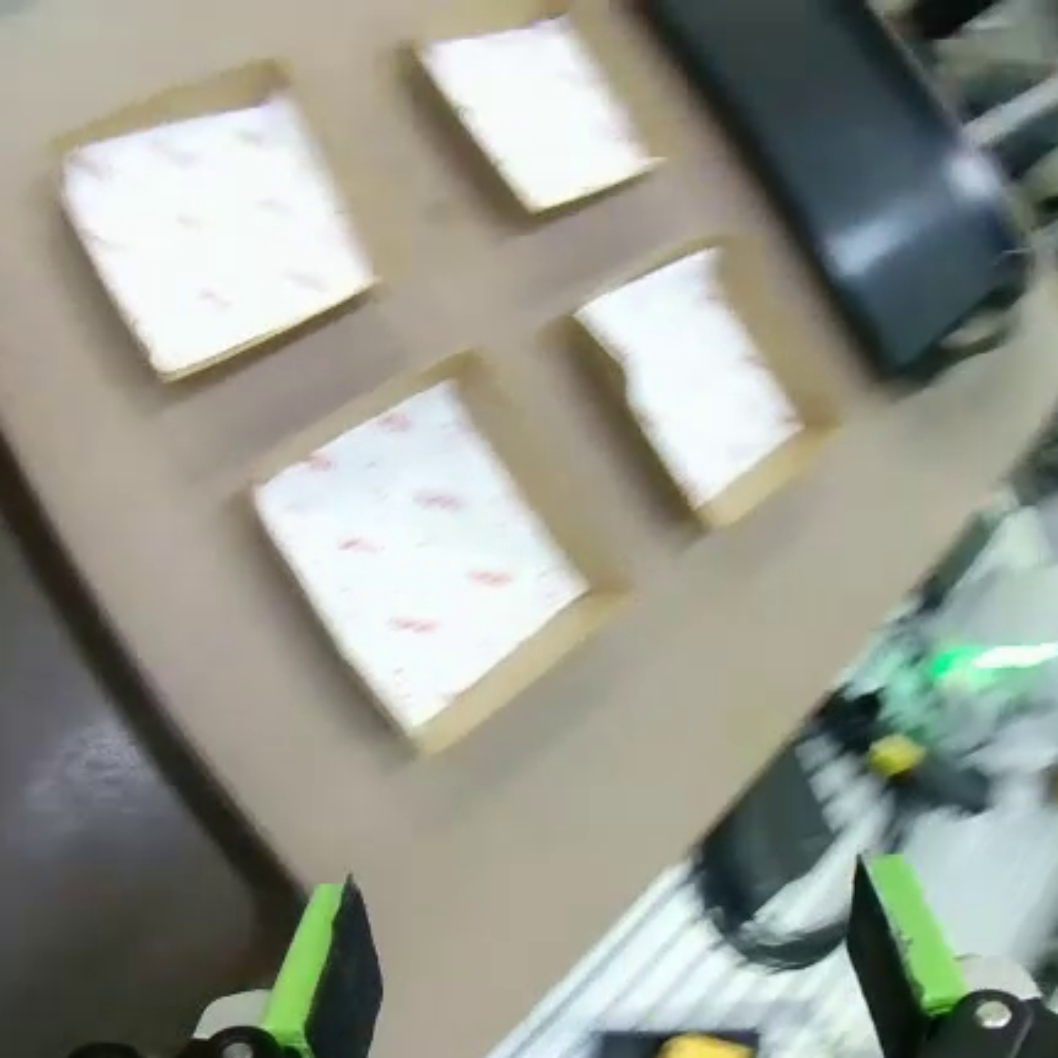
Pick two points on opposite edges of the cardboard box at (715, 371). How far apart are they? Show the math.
Physical size ≈ 15.5 cm
Endpoints: (641, 266), (791, 478)
Size in pixels = √((791 − 641)² + (478 − 266)²) = 260 px
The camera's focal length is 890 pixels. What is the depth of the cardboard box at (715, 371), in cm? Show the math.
Distance = focal length × physical size ÷ size in pixels = 890 × 15.5 ÷ 260 = 53.1 cm
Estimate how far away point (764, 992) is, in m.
0.654
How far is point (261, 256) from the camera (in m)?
0.383
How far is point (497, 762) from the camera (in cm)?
41.8
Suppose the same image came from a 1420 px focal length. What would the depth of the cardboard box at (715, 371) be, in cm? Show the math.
Distance = focal length × physical size ÷ size in pixels = 1420 × 15.5 ÷ 260 = 84.7 cm
